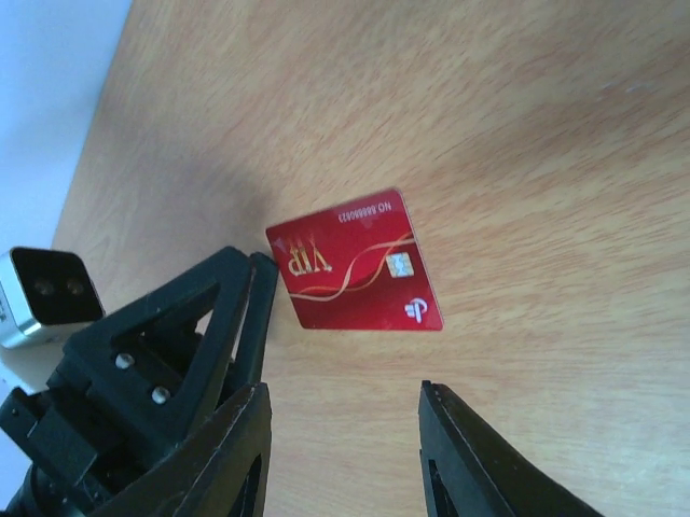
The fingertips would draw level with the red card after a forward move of 8.1 cm.
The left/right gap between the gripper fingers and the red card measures 0.2 cm to the right.
